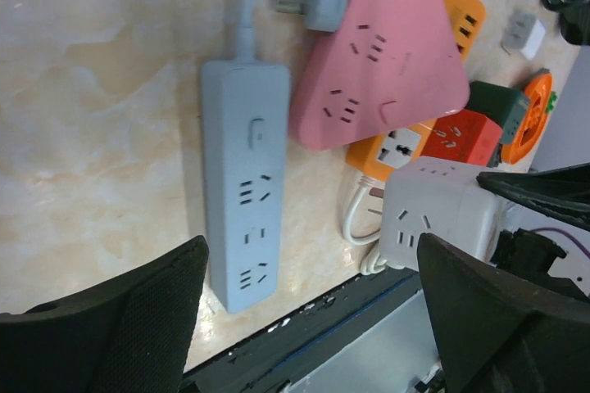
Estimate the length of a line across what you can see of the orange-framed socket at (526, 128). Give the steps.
Physical span ~ 14.1 cm
Edge pixels: (513, 163), (548, 72)
Apparent span = sqrt((548 - 513)**2 + (163 - 72)**2) = 97 px
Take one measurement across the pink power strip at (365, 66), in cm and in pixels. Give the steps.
Physical span ~ 11.3 cm
Edge pixels: (298, 86), (455, 41)
Apparent span = sqrt((455 - 298)**2 + (86 - 41)**2) = 163 px
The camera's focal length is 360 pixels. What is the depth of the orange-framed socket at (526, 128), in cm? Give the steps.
Depth = focal length * physical span / apparent span = 360 * 14.1 / 97 = 52.3 cm
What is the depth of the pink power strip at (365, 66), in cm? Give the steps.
Depth = focal length * physical span / apparent span = 360 * 11.3 / 163 = 25.0 cm
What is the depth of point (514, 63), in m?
0.471
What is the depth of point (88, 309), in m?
0.073
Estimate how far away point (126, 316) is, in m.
0.083
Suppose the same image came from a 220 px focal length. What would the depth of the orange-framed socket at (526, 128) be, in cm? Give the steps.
Depth = focal length * physical span / apparent span = 220 * 14.1 / 97 = 32.0 cm
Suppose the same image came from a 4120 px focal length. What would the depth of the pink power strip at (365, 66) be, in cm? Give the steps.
Depth = focal length * physical span / apparent span = 4120 * 11.3 / 163 = 285.6 cm
